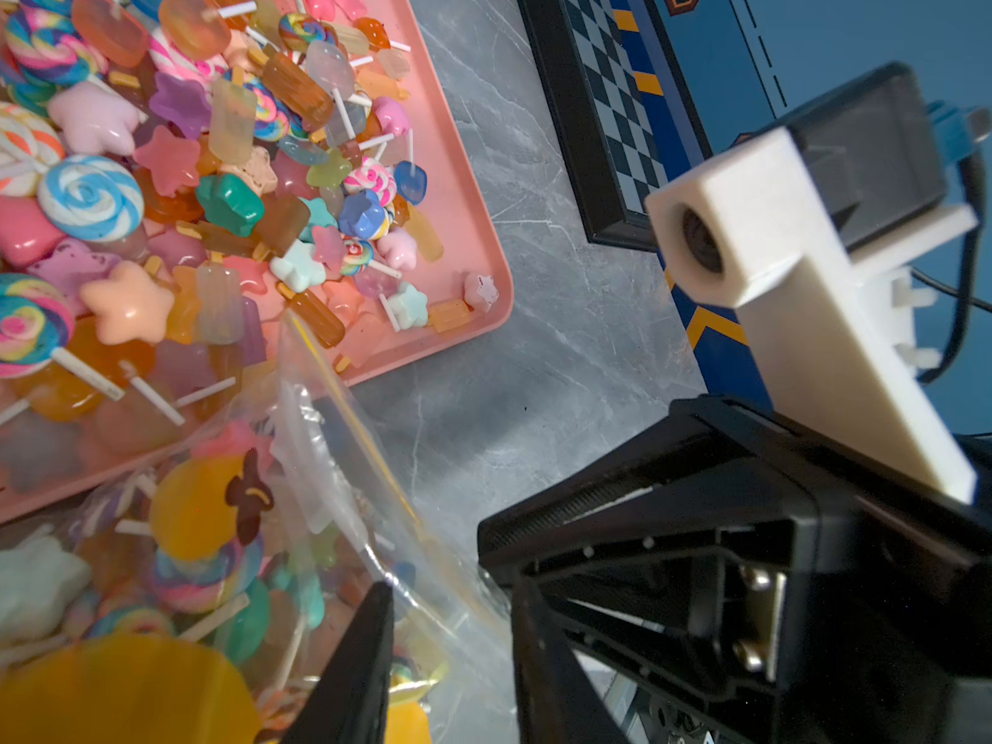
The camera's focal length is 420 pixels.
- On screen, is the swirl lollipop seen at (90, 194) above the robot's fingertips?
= yes
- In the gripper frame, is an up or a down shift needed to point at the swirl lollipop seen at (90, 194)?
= up
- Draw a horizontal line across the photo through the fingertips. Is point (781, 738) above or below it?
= below
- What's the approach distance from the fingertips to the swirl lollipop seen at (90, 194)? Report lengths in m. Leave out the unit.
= 0.080
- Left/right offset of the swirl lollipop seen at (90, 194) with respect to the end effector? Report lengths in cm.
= left by 11.7
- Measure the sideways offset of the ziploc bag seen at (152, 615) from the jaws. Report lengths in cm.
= left by 7.6
